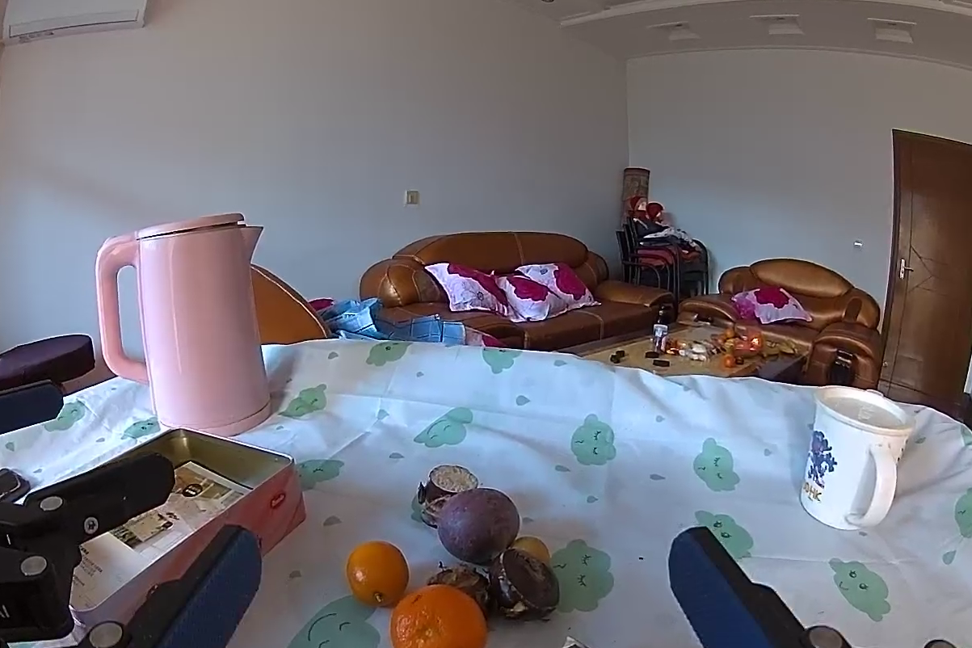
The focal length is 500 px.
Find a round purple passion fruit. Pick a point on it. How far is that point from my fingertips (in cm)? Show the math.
Where the fingertips would meet: pixel (467, 523), depth ≈ 12.9 cm
Round purple passion fruit: pixel (477, 524), depth ≈ 28.8 cm
Ahead = object depth − fingertip depth = 28.8 − 12.9 = 15.9 cm
Right of the fingertips ≈ 0.7 cm
Down from the fingertips ≈ 4.6 cm
Total distance = √(ahead² + right² + down²) = √(15.9² + 0.7² + 4.6²) = 16.6 cm
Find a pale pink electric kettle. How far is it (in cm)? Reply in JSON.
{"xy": [204, 364], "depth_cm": 45.9}
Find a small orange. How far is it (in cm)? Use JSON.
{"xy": [437, 623], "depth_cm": 21.1}
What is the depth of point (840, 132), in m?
2.75
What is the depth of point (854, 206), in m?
2.85
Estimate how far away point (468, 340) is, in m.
1.77
